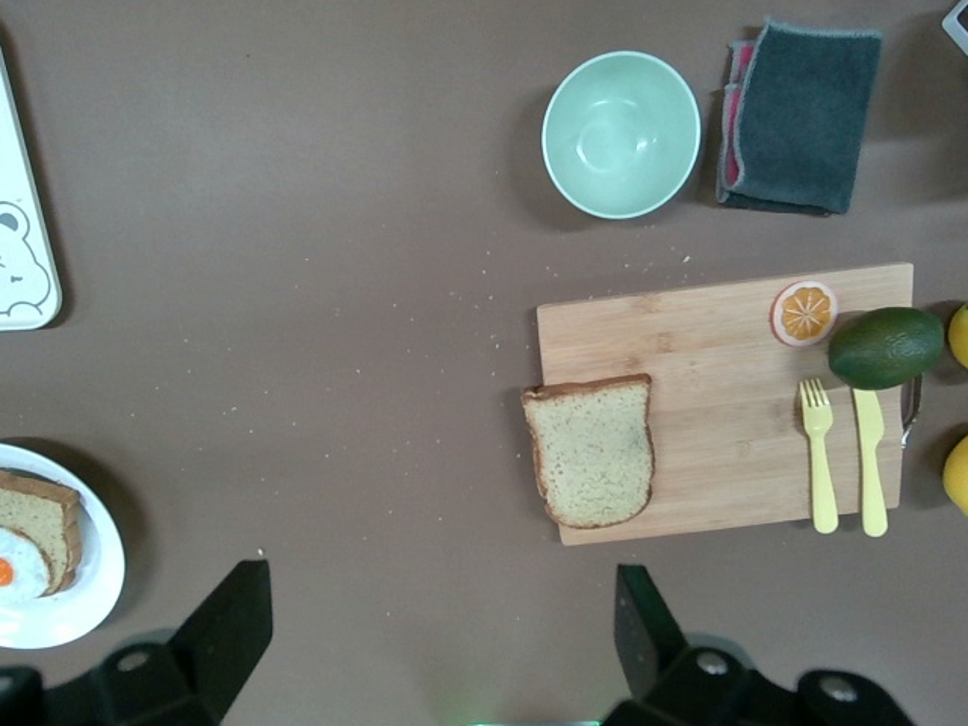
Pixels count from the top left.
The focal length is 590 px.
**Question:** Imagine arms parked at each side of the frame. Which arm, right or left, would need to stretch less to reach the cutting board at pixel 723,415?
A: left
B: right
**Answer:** B: right

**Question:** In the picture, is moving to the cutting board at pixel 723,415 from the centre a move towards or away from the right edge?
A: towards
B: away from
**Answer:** A: towards

